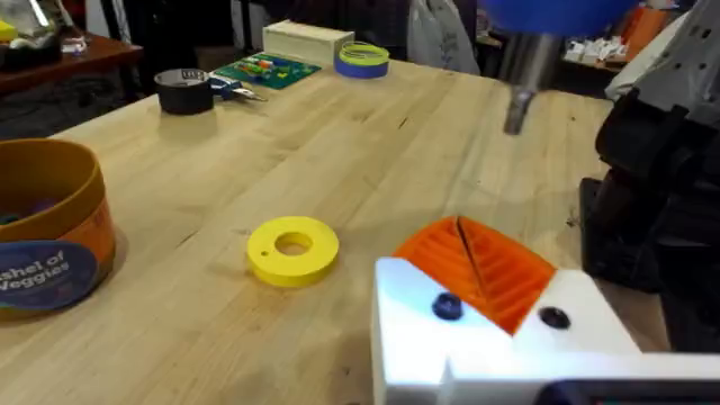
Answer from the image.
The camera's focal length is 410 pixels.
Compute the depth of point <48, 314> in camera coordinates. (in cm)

around 33.6 centimetres

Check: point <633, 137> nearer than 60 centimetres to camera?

yes

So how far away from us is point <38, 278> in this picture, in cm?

around 30.7 centimetres

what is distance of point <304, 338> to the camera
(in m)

around 0.334 metres

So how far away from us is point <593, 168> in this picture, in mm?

around 605 millimetres

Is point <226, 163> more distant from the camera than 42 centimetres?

yes

